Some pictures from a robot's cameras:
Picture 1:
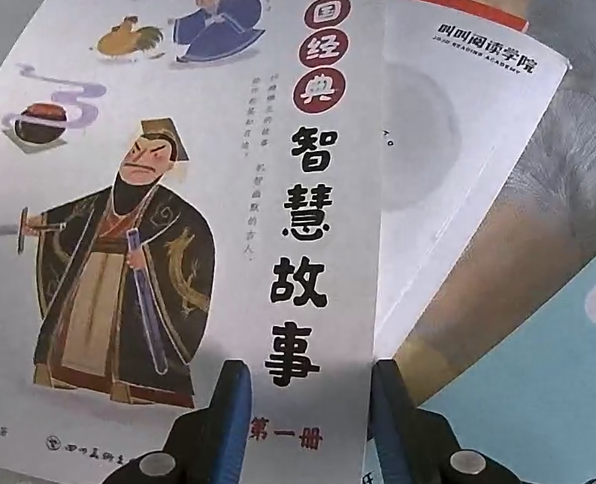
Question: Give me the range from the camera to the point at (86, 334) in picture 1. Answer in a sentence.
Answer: Relative to the camera, the point at (86, 334) in picture 1 sits at a depth of 152mm.

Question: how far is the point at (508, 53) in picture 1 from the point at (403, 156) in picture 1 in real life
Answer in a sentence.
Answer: The Euclidean distance from the point at (403, 156) in picture 1 to the point at (508, 53) in picture 1 measures 56mm.

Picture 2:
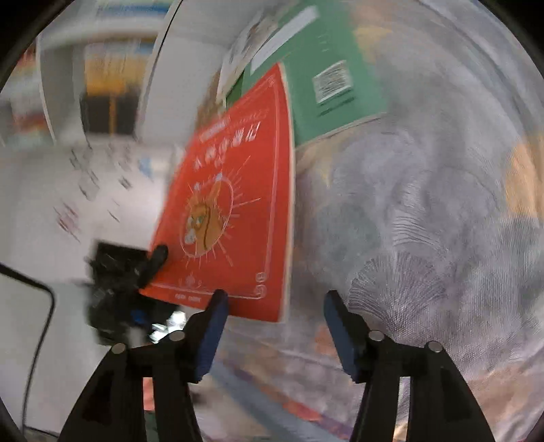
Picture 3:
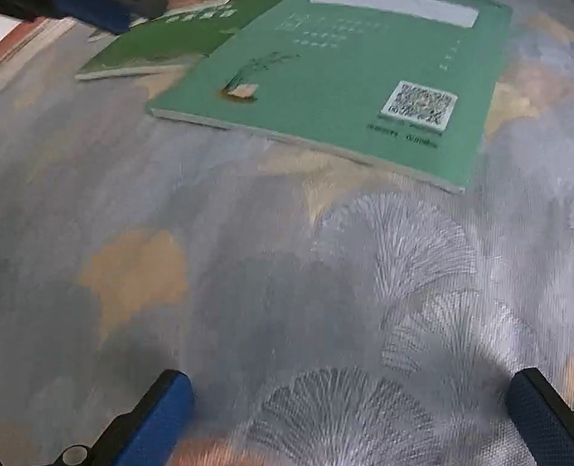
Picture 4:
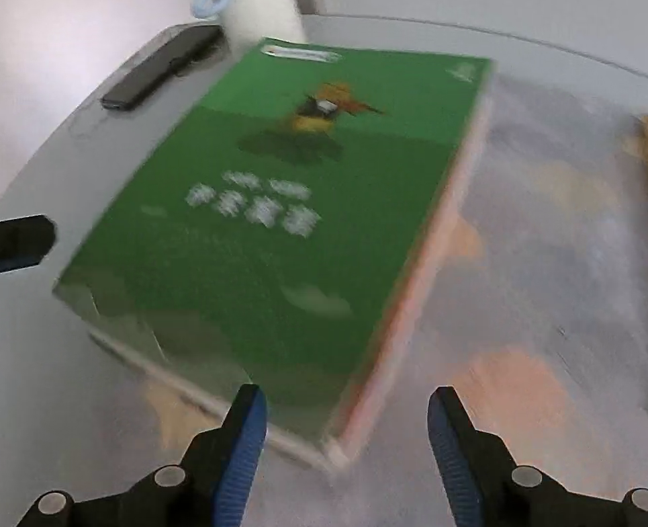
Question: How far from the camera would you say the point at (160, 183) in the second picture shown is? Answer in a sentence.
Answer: The point at (160, 183) in the second picture shown has a depth from the camera of 1646mm.

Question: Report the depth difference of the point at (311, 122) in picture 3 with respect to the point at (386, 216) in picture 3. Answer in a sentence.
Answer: The point at (311, 122) in picture 3 sits deeper in the scene than the point at (386, 216) in picture 3, by 29mm.

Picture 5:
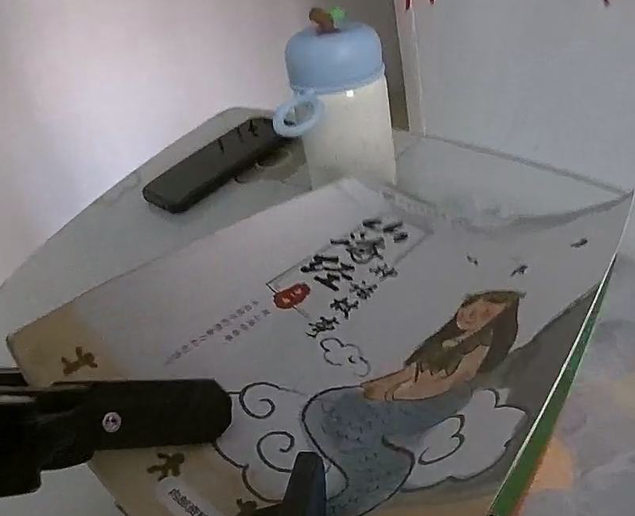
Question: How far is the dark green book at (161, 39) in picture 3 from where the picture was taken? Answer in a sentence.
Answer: The dark green book at (161, 39) in picture 3 lies at roughly 254mm from the camera.

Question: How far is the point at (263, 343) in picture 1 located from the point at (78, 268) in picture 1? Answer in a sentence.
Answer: The 3D distance between the point at (263, 343) in picture 1 and the point at (78, 268) in picture 1 comes to 82mm.

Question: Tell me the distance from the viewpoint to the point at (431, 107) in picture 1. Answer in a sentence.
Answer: The point at (431, 107) in picture 1 has a depth from the camera of 145mm.

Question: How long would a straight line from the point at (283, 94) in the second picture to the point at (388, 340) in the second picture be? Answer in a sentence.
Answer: Taking depth into account, the point at (283, 94) in the second picture and the point at (388, 340) in the second picture are 184mm apart.

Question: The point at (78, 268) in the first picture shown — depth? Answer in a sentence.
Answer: From the lens, the point at (78, 268) in the first picture shown is about 166mm away.

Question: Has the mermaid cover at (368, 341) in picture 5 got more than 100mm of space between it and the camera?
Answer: yes

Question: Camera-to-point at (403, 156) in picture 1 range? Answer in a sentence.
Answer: The picture puts the point at (403, 156) in picture 1 at a depth of 144mm.

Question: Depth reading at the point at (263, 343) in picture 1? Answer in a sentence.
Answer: The distance between the lens and the point at (263, 343) in picture 1 is 140mm.

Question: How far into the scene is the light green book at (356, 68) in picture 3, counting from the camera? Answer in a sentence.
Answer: The light green book at (356, 68) in picture 3 appears at a camera distance of 175mm.

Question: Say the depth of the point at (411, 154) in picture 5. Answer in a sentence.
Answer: The camera is separated from the point at (411, 154) in picture 5 by 422mm.

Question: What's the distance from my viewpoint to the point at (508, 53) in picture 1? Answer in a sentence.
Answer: Measured from the camera, the point at (508, 53) in picture 1 is 141mm away.

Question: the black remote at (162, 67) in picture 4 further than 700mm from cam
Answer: no

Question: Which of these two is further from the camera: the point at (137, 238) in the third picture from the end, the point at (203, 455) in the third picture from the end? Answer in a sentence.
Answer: For the point at (137, 238) in the third picture from the end versus the point at (203, 455) in the third picture from the end, the deeper object is the point at (137, 238) in the third picture from the end.

